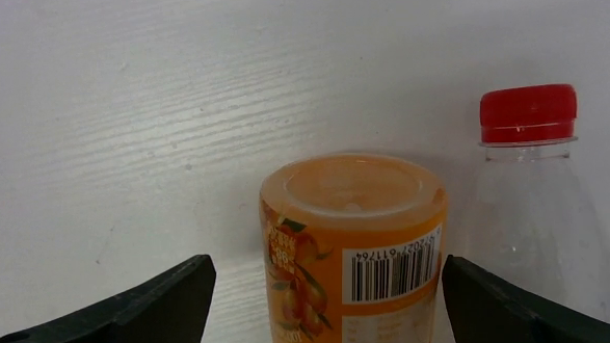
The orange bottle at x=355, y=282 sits 33 millimetres from the gripper's fingertips.
